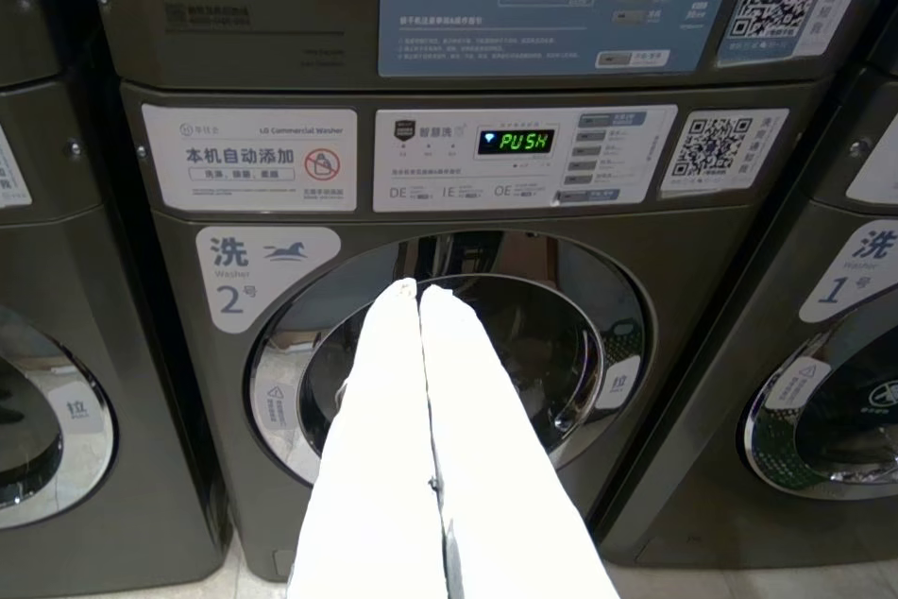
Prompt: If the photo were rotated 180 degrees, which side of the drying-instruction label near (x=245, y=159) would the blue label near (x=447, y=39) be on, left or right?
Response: Left

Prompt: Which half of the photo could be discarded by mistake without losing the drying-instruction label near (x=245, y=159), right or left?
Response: Right

